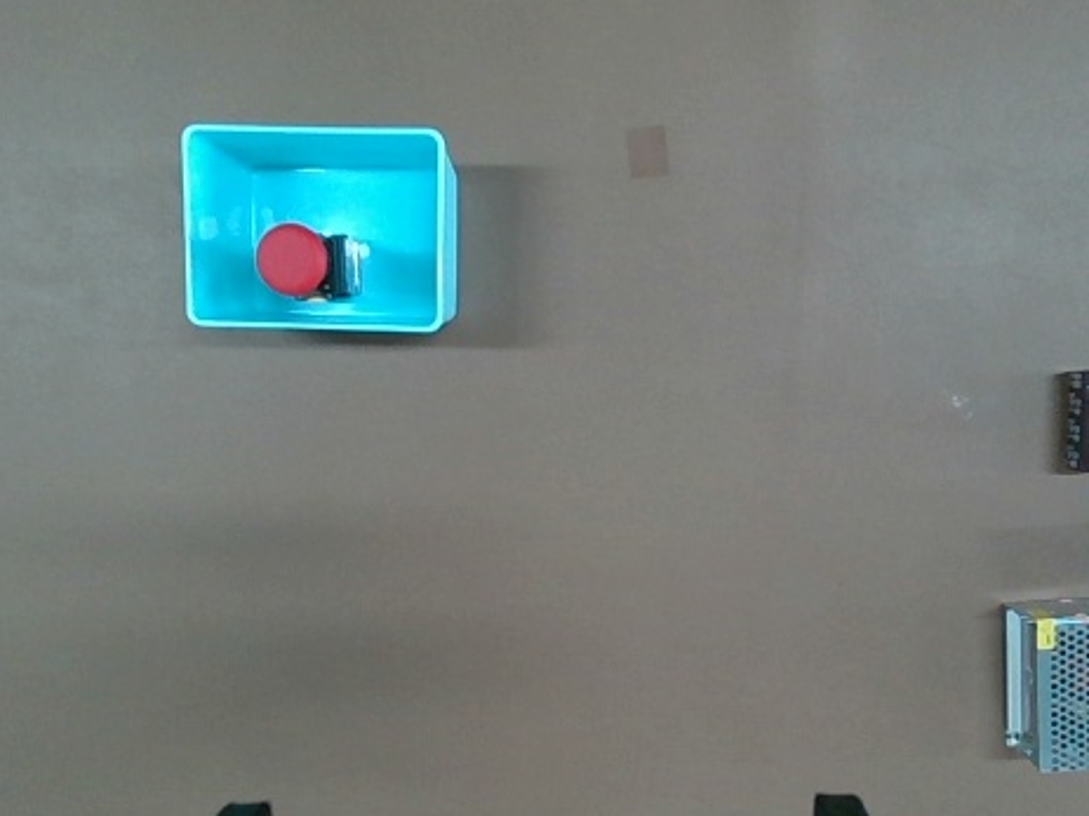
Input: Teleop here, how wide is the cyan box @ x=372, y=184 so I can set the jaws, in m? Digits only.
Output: 0.152
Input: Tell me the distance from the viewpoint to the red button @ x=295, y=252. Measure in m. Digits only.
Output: 0.490
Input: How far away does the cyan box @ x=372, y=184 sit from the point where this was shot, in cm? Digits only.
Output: 56.0
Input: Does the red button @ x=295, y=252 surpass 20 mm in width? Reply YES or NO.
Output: YES.
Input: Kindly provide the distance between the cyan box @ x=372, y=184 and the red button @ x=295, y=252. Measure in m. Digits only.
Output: 0.095
